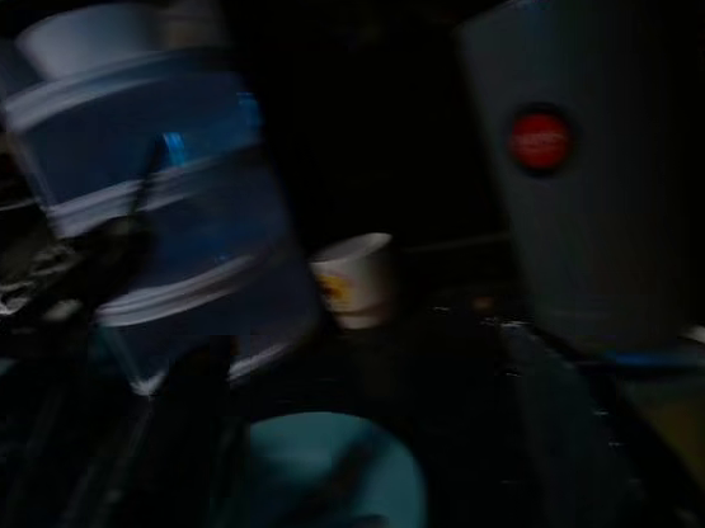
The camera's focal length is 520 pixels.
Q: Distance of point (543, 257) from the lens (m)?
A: about 0.373 m
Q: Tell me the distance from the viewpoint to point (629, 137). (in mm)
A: about 316 mm
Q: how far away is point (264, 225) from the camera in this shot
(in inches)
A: about 21.7 in
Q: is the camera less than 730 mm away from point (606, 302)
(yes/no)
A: yes
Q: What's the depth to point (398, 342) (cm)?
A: about 49.5 cm
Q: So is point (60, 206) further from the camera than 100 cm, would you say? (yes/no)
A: no
